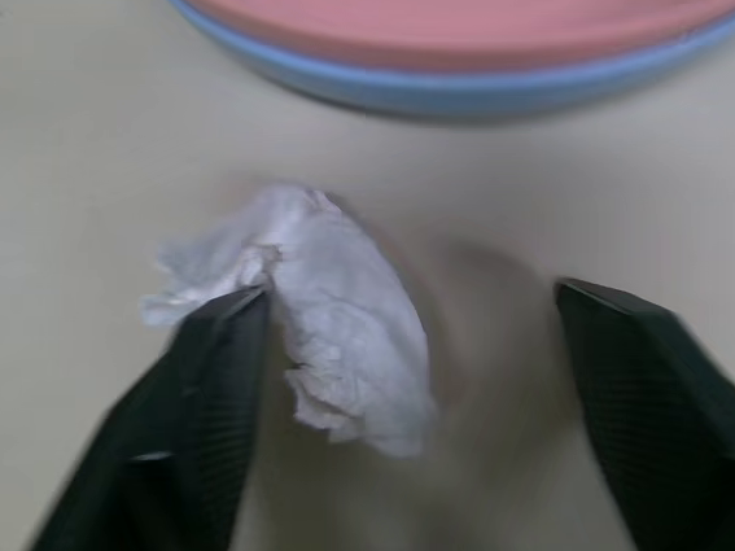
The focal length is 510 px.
[request] What depth does the camera see the crumpled white tissue at (338,313) at? (Unit: inches)
[reply] 4 inches
[request] Can you tell if the surface at (262,36) is more than 6 inches away from the camera? Reply YES or NO.
[reply] NO
[request] Give the depth of the surface at (302,101) relative to the camera. (Unit: inches)
[reply] 5 inches
[request] quick q: the surface at (396,476) under 8 inches from the cam? Reply YES or NO.
[reply] YES
[request] 8.7 inches: is the surface at (306,275) farther than that from the camera? Reply YES or NO.
[reply] NO
[request] If you stretched a string from the surface at (396,476) straight to the surface at (482,281), how long would it be? (Unit: inches)
[reply] 2 inches
[request] Looking at this photo, what's the depth of the surface at (482,281)? (Unit: inches)
[reply] 4 inches
[request] How much deeper does the surface at (368,475) sit in the image than the surface at (222,520)? (Unit: inches)
[reply] 1 inch
